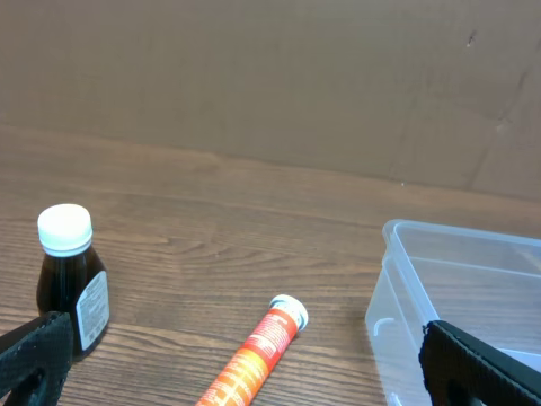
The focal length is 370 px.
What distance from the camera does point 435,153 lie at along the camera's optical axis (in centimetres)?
61.8

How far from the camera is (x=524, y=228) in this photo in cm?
55.8

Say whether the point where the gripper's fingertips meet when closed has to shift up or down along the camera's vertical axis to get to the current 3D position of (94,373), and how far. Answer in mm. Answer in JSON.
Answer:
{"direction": "down", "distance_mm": 84}

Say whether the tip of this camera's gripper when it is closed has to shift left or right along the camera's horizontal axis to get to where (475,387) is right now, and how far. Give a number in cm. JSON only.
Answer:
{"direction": "right", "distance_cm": 4.9}

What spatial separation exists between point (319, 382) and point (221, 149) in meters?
0.420

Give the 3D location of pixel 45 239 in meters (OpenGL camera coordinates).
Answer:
(-0.132, -0.022, -0.205)

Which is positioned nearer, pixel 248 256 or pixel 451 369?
pixel 451 369

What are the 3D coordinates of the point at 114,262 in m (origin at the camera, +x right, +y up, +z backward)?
(-0.151, -0.057, -0.344)

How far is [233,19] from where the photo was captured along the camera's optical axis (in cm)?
51.3

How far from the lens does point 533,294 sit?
33.4 cm

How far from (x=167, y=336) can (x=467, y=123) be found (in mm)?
548

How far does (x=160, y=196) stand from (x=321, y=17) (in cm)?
33.2

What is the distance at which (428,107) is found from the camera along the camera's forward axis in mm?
580

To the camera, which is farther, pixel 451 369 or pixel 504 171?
pixel 504 171

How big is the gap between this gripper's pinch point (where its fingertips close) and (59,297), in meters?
0.179

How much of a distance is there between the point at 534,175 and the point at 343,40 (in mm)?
402

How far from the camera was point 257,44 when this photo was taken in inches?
20.88

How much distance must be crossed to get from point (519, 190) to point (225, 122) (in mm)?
513

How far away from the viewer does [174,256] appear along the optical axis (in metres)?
0.369

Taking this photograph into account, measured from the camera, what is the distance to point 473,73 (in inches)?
21.91

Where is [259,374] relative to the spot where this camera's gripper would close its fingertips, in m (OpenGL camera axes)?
(0.000, -0.081, -0.148)

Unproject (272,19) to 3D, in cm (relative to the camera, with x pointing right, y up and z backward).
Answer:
(0.2, 25.7, -51.4)

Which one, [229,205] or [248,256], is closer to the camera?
[248,256]

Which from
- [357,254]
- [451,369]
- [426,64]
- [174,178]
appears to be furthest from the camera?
[426,64]

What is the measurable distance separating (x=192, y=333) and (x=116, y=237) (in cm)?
14.9

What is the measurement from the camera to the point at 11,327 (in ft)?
0.857

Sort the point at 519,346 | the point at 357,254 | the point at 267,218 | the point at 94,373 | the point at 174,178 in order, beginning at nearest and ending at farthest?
1. the point at 94,373
2. the point at 519,346
3. the point at 357,254
4. the point at 267,218
5. the point at 174,178
